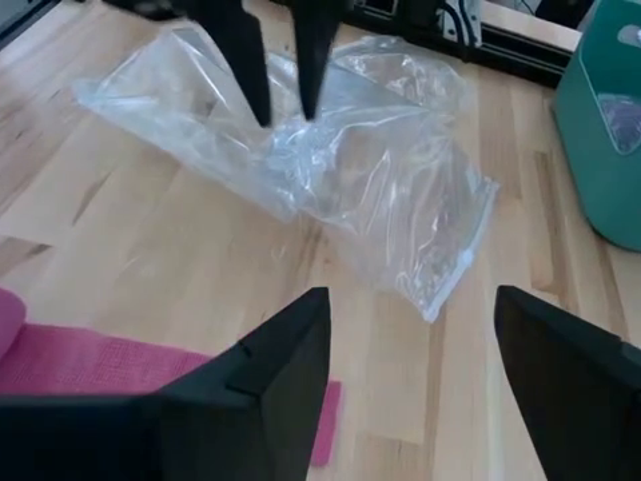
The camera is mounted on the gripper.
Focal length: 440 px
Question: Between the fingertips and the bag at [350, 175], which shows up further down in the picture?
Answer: the fingertips

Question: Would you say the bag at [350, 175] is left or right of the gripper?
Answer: left

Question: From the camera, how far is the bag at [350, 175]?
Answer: 39.2 centimetres

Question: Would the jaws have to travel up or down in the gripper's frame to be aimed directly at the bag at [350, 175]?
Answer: down

